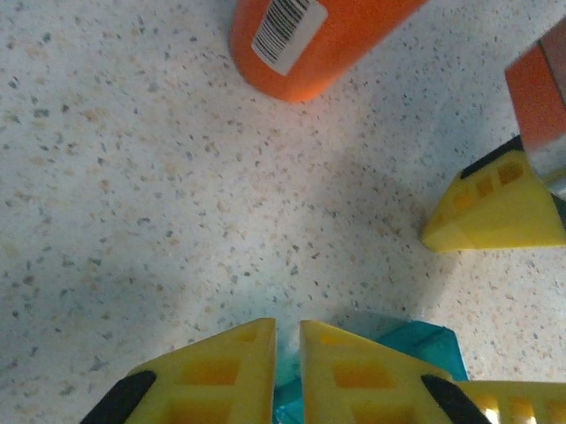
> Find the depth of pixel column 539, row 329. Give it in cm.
19.9
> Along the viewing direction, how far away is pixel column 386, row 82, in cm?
17.5
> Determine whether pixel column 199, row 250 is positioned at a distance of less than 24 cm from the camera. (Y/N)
Y
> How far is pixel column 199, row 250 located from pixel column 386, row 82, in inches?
4.9
